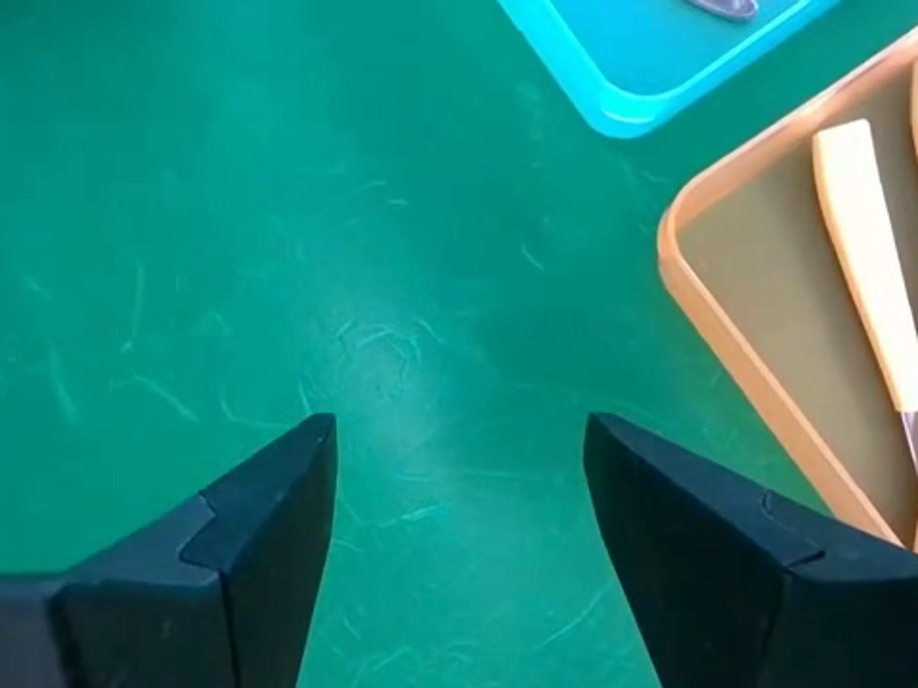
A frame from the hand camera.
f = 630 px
> So how long's the cream handle located at (x=852, y=207)? Give it in cm. A rough figure will do.
11cm
> How far do you reckon the amber bin located at (x=754, y=279) is from the cream handle located at (x=852, y=207)? Give it in cm. A rough figure will do.
4cm
> camera to the cream handle located at (x=852, y=207) distance pls
Give it in cm. A rough figure will do.
24cm
